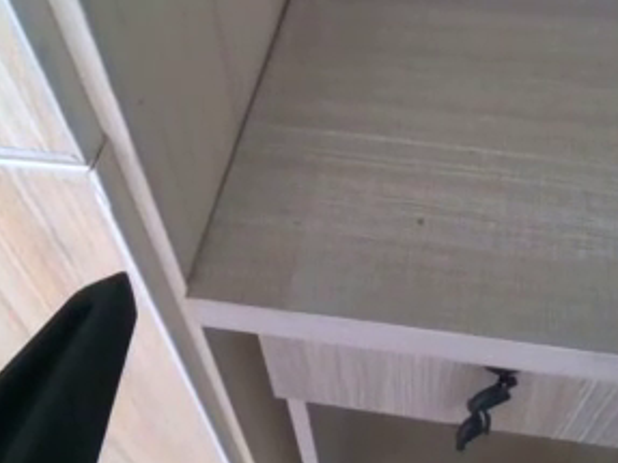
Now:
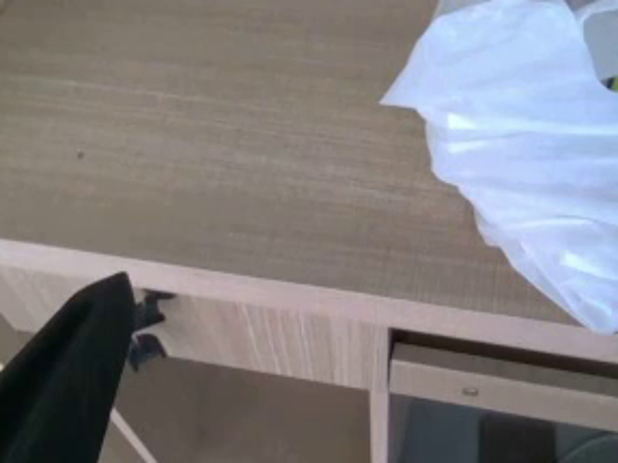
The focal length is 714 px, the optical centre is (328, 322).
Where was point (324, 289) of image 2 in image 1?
out of view
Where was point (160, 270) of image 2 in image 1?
[553, 354]
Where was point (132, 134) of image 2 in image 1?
[469, 197]
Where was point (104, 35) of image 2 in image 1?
[394, 83]
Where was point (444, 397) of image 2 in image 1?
out of view
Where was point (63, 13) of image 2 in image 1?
[338, 58]
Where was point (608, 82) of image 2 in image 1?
out of view
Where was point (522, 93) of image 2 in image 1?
out of view
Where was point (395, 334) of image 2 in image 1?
out of view
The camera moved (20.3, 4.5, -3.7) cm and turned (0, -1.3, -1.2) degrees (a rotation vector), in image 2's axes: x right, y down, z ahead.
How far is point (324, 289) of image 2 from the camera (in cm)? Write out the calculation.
In image 1: out of view, so can't triangulate
Depth by eye ≈ 35.6 cm
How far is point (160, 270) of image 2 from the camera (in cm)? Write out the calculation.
In image 1: (553, 354)
Lens distortion: small
With the camera's turn undone = (553, 354) rotated by (0, 1.3, 1.2) degrees = (570, 359)
Shift in x = 570 − 160 = 410 px
Pixels from centre = 570 − 328 = 242 px
Depth = (focal length × move right − pixels from centre × move ahead) ÷ shift = (714 × 20.3 − 242 × (-3.7)) ÷ 410 = (14494.2 − (-895.4)) ÷ 410 = 15389.6 ÷ 410 = 37.5 cm
